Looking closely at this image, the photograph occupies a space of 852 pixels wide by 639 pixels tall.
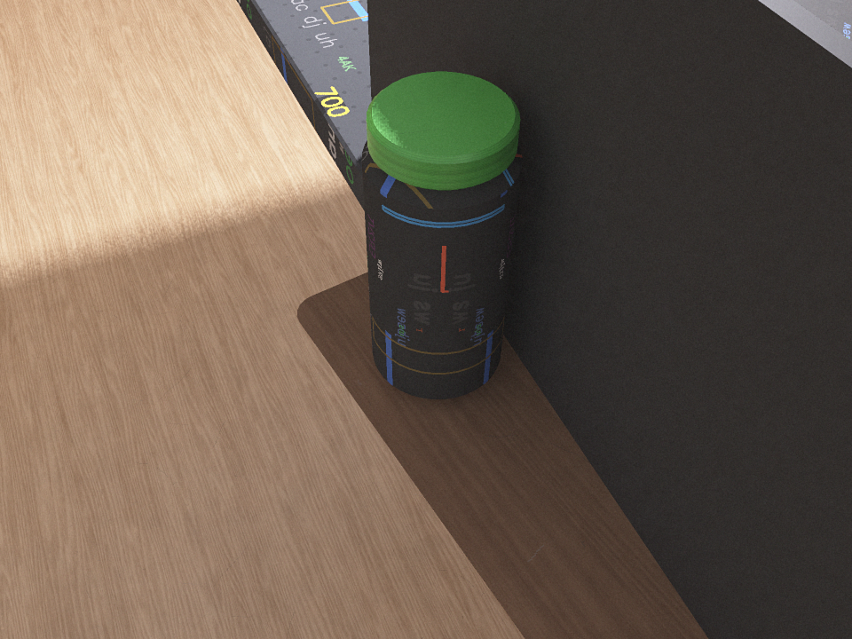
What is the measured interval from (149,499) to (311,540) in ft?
0.874

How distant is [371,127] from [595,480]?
175 millimetres

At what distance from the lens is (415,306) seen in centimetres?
35.4

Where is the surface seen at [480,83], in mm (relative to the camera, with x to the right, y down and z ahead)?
(20, -88, 331)

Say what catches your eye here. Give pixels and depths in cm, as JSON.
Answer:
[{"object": "jar", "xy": [439, 229], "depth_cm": 32.1}]

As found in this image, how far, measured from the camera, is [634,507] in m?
0.356

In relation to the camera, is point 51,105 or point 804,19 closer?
point 804,19

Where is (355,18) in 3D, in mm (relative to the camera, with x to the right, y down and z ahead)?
(-50, -213, 629)

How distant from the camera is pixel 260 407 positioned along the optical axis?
149.8 centimetres

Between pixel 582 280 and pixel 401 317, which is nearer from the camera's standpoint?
pixel 582 280

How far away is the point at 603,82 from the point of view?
0.927 ft

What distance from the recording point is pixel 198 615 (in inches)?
49.41

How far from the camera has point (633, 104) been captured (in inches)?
10.66

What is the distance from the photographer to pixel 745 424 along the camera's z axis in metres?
0.268

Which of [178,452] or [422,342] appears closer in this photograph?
[422,342]

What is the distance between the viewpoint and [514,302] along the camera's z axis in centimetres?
40.6

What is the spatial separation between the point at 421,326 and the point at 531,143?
8.5cm

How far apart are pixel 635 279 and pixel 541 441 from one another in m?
0.113
